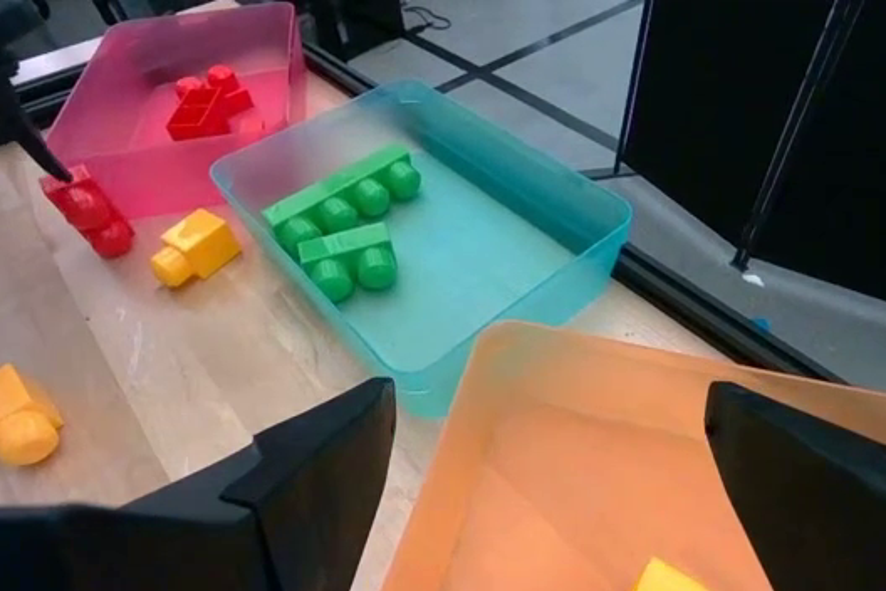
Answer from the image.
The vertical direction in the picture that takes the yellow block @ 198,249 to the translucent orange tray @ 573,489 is down.
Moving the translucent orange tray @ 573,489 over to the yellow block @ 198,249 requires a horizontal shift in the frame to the left.
